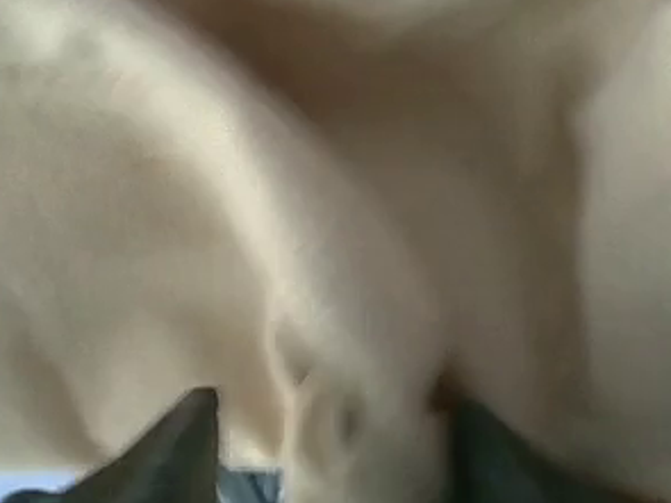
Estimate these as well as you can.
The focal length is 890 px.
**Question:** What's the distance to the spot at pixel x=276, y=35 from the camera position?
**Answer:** Estimated at 125 millimeters.

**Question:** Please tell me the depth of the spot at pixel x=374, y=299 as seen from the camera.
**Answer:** 115 millimeters or so.

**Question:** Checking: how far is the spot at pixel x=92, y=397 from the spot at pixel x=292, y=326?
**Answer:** 58 millimeters or so.

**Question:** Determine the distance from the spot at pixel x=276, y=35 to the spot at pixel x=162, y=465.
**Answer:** About 60 millimeters, straight-line.

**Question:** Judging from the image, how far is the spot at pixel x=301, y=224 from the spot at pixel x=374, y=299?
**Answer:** About 14 millimeters, straight-line.

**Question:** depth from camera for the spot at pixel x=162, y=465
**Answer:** 108 millimeters or so.

